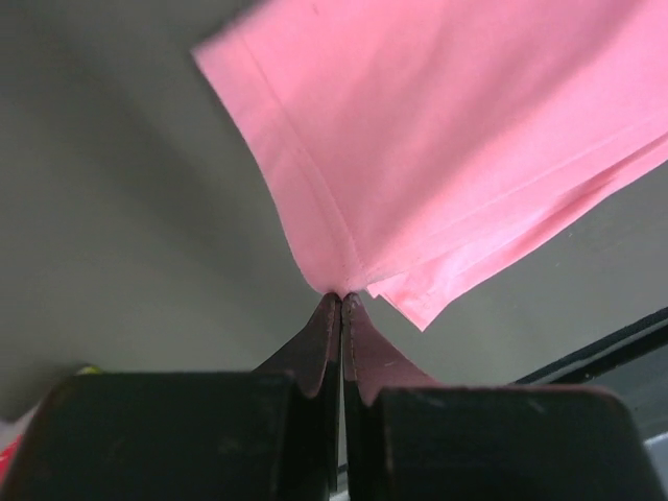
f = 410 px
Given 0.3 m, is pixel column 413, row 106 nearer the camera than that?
yes
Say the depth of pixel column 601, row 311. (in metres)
0.299 m, roughly.
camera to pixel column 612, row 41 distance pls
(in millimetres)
Depth: 192 mm.
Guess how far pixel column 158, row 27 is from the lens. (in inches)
About 7.3 in from the camera.
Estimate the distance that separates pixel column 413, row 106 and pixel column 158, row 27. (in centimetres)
12.5 cm or so.
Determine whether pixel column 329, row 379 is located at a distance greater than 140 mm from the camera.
no
